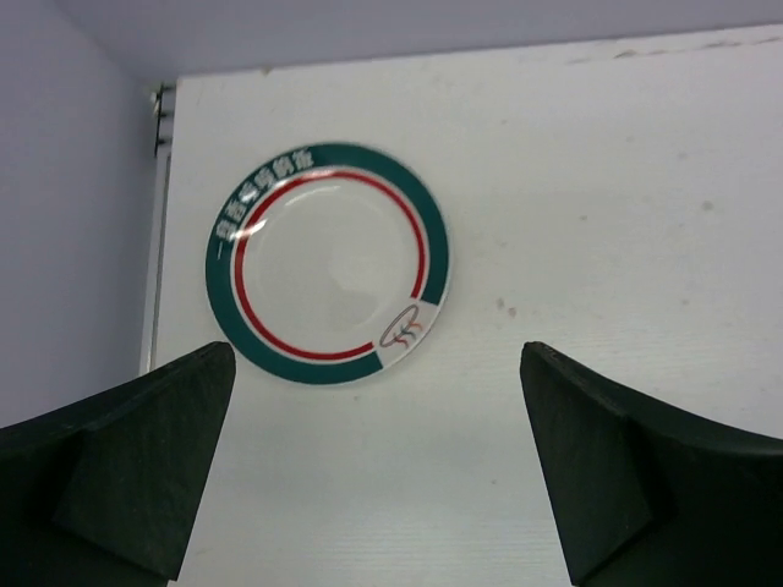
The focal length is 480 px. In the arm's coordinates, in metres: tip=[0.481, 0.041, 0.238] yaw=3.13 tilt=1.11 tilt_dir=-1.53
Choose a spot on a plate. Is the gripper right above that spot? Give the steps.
Plate: pixel (327, 250)
Where the gripper would land: (420, 386)
Offset right in the image ≈ -0.074 m
Offset up in the image ≈ 0.111 m
Image right, in the arm's axes = (cos(yaw), sin(yaw)) = (cos(3.13), sin(3.13)) = (-1.000, 0.012)
Image up, in the arm's axes = (-sin(yaw), cos(yaw)) = (-0.012, -1.000)
Move = offset right · image right + offset up · image up = -0.074 · (-1.000, 0.012) + 0.111 · (-0.012, -1.000) = (0.073, -0.112) m
New position = tip + move = (0.481, 0.041) + (0.073, -0.112) = (0.554, -0.071) m
Distance to move = √(0.073² + (-0.112)²) = 0.134 m
Lined up (within 0.02 m)? 0.134 ≥ 0.02, so no
